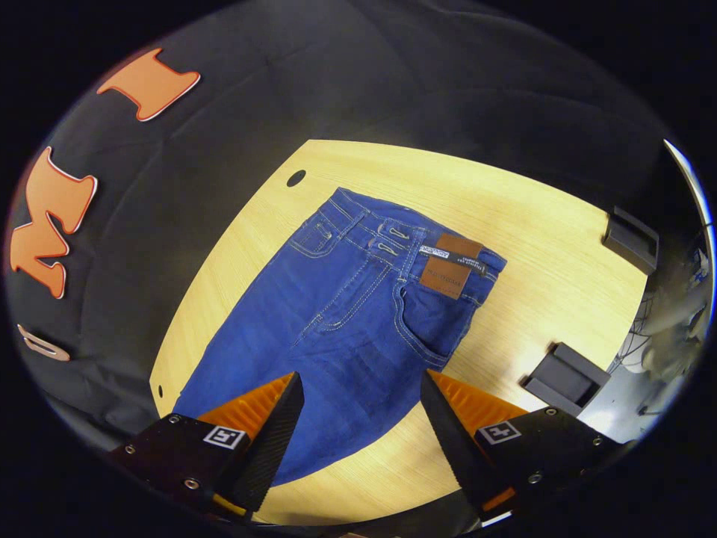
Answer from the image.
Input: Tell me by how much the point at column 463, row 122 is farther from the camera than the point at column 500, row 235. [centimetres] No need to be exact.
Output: About 30 centimetres further away.
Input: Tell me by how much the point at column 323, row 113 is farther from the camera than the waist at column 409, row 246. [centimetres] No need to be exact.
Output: About 29 centimetres further away.
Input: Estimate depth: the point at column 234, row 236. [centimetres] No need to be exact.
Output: Approximately 51 centimetres.
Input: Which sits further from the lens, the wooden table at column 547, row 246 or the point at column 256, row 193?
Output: The point at column 256, row 193 is more distant.
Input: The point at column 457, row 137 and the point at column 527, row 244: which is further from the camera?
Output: I'd go with the point at column 457, row 137.
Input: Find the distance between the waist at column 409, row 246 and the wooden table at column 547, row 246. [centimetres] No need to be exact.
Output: 15 centimetres or so.
